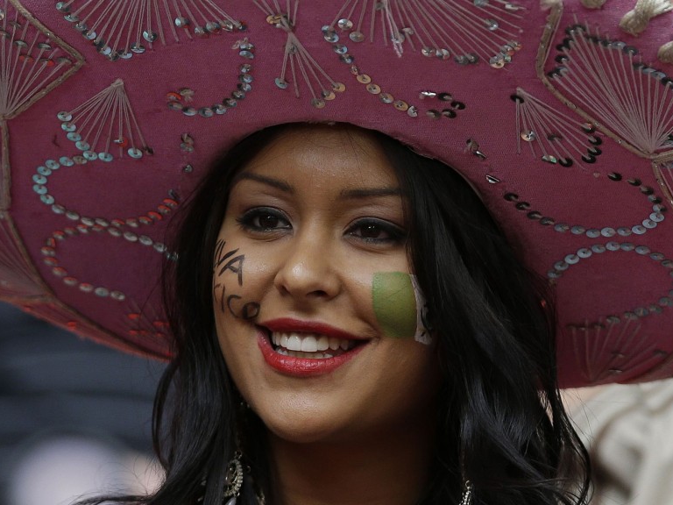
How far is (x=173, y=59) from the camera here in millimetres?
4691

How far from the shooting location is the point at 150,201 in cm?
546

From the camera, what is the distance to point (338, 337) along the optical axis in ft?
16.1

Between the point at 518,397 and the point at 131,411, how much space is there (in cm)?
477

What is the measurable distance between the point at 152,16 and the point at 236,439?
1228 mm

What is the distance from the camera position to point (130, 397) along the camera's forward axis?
992cm

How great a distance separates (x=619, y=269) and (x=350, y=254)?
61cm

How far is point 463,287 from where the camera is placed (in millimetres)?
4969

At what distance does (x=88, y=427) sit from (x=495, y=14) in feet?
18.4

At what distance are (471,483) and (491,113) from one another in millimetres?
869

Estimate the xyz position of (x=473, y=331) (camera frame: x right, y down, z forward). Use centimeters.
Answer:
(26, 15, 502)

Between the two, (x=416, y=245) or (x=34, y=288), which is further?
(x=34, y=288)

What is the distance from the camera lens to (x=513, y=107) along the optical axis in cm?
454

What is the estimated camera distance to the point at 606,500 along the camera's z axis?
737cm

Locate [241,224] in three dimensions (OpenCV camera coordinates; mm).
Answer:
(-189, -57, 5195)

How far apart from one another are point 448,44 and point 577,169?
510mm

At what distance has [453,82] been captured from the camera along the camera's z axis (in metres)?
4.52

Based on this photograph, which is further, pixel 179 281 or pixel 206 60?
pixel 179 281

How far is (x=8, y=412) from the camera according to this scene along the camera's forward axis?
9515 mm

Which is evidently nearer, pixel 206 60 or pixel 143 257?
pixel 206 60

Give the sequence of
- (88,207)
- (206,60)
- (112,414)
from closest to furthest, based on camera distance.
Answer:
1. (206,60)
2. (88,207)
3. (112,414)

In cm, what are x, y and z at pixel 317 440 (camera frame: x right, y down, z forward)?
(-4, 36, 495)

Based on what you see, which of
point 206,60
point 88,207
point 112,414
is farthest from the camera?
point 112,414
